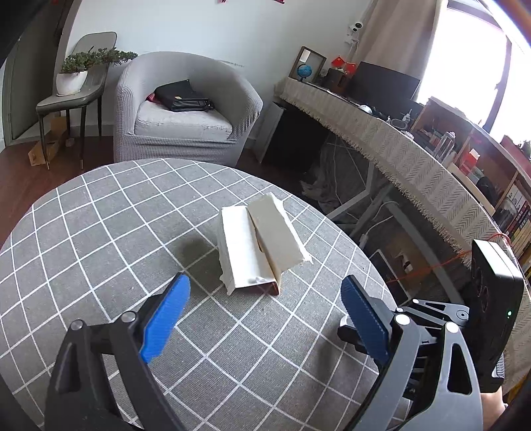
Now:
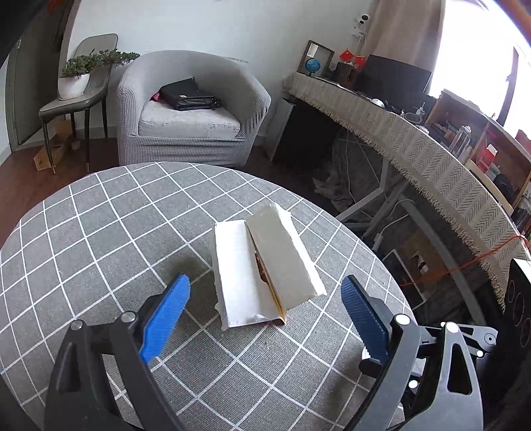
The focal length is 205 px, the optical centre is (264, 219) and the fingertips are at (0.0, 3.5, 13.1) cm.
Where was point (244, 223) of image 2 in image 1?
[245, 209]
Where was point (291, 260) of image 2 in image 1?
[284, 235]
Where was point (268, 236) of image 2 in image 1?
[265, 217]
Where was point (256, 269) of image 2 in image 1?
[256, 243]
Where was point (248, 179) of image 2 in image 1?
[244, 177]
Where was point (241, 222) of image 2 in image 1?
[243, 207]
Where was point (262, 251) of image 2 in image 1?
[260, 230]
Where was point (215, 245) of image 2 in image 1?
[222, 225]
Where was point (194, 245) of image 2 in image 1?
[200, 228]
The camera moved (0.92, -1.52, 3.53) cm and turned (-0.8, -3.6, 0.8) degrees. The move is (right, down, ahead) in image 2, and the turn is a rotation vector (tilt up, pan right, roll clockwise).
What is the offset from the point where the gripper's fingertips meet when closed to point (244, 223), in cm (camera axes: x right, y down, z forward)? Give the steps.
Match in image 1: (245, 209)
Lens distortion: small
Without the rotation = (245, 209) rotated by (0.8, 3.6, -0.8) degrees = (258, 206)
Shift in y = 206 - 223 = -17 px
Pixels from centre = 206 - 219 = -13 px
Depth = (focal length * move down - pixels from centre * move ahead) / shift = (205 * (-1.52) - (-13) * 3.53) / (-17) = (-311.6 - (-45.89)) / (-17) = -265.71 / (-17) = 15.6 cm
Right of the camera = (x - centre x) * depth / focal length = (244 - 264) * 15.6 / 205 = -1.5 cm
Down from the camera = (y - centre y) * depth / focal length = (223 - 219) * 15.6 / 205 = 0.3 cm
From the fingertips = (right, down, depth) - fingertips = (-1.5, 0.3, 15.6) - (0.0, 3.5, 13.1) = (-1.5, -3.2, 2.5) cm
Between the fingers? no
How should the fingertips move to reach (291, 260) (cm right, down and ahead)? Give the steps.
Match in image 1: (284, 235)
Lens distortion: small
Without the rotation = (284, 235) rotated by (0.8, 3.6, -0.8) degrees = (297, 232)
Shift in y = 232 - 260 = -28 px
Pixels from centre = 232 - 219 = 13 px
Depth = (focal length * move down - pixels from centre * move ahead) / shift = (205 * (-1.52) - 13 * 3.53) / (-28) = (-311.6 - 45.89) / (-28) = -357.49 / (-28) = 12.8 cm
Right of the camera = (x - centre x) * depth / focal length = (291 - 264) * 12.8 / 205 = 1.7 cm
Down from the camera = (y - centre y) * depth / focal length = (260 - 219) * 12.8 / 205 = 2.6 cm
From the fingertips = (right, down, depth) - fingertips = (1.7, 2.6, 12.8) - (0.0, 3.5, 13.1) = (1.7, -0.9, -0.3) cm
Between the fingers? yes
